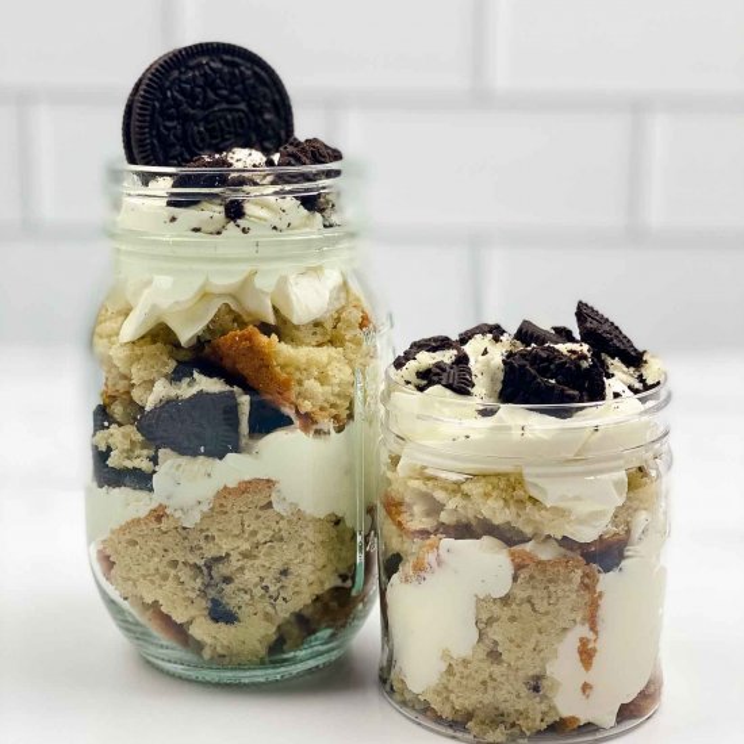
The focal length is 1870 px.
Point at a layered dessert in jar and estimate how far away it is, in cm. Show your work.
Location: (233, 384)
Opposite edges: (217, 43), (244, 677)
Size in pixels = sqrt((244 - 217)**2 + (677 - 43)**2) = 635 px
True size ~ 15.8 cm
Depth = focal length * true size / size in pixels = 1870 * 15.8 / 635 = 46.5 cm
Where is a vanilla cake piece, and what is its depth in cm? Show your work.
Location: (229, 570)
Opposite edges: (110, 578), (353, 559)
Size in pixels = sqrt((353 - 110)**2 + (578 - 559)**2) = 244 px
True size ~ 6.1 cm
Depth = focal length * true size / size in pixels = 1870 * 6.1 / 244 = 46.8 cm
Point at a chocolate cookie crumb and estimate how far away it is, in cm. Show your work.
Location: (551, 378)
Opposite edges: (503, 375), (603, 380)
Size in pixels = sqrt((603 - 503)**2 + (380 - 375)**2) = 100 px
True size ~ 2.3 cm
Depth = focal length * true size / size in pixels = 1870 * 2.3 / 100 = 43.0 cm
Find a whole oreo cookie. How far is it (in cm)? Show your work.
Location: (206, 106)
Opposite edges: (123, 121), (286, 92)
Size in pixels = sqrt((286 - 123)**2 + (121 - 92)**2) = 166 px
True size ~ 4.5 cm
Depth = focal length * true size / size in pixels = 1870 * 4.5 / 166 = 50.7 cm
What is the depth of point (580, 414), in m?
0.434
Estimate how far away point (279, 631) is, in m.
0.480
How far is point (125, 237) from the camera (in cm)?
47.1
